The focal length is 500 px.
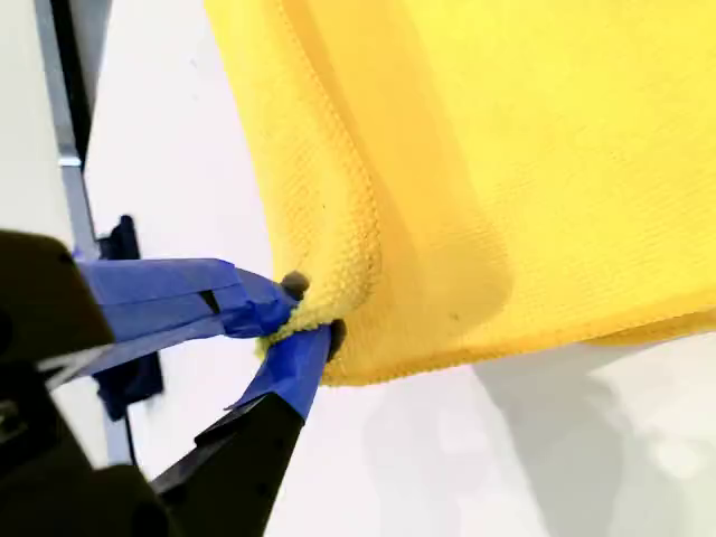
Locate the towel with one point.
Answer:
(537, 145)

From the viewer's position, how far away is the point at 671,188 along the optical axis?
12.6cm
